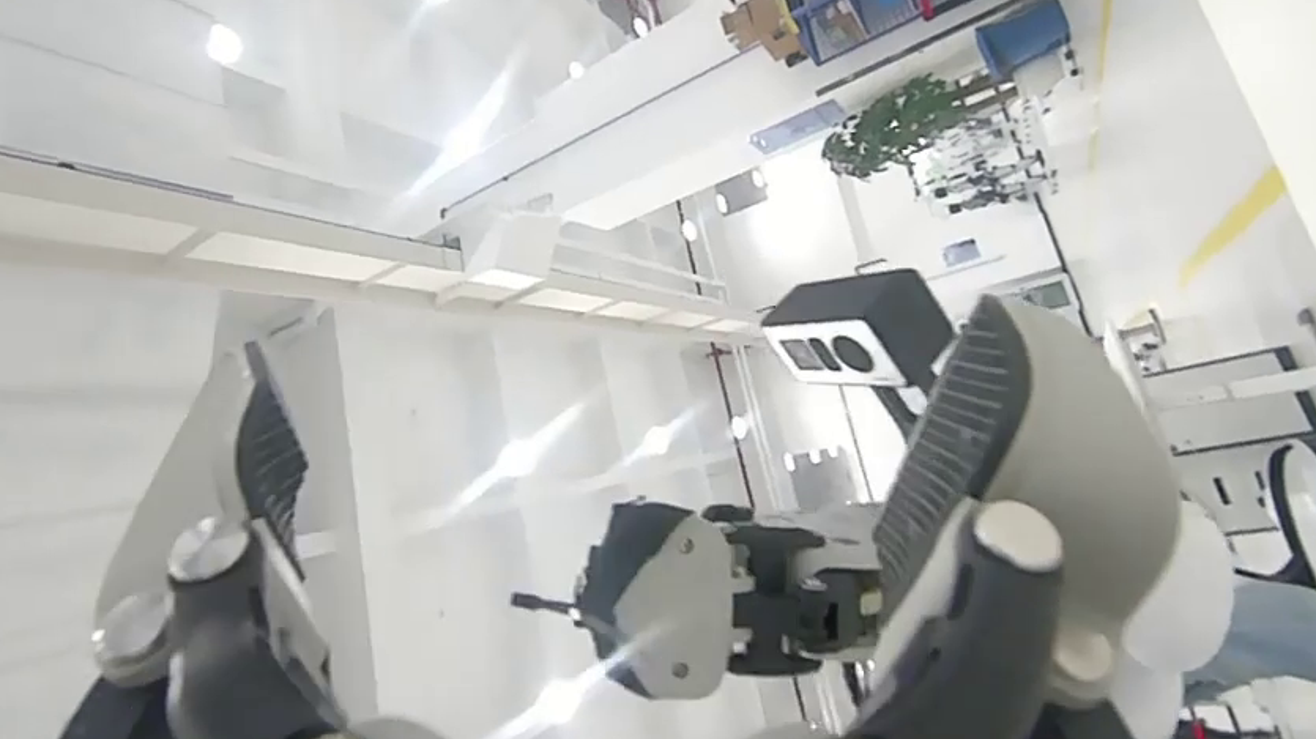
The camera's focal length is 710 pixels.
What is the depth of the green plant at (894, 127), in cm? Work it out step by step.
True span ≈ 106.9 cm
Opposite edges: (836, 171), (949, 86)
Apparent span = sqrt((949 - 836)^2 + (171 - 86)^2) = 141 px
Distance from the camera = focal length * true span / apparent span = 710 * 106.9 / 141 = 538.3 cm
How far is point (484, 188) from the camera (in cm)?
653.9
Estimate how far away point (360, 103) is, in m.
5.596
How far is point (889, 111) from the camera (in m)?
5.443
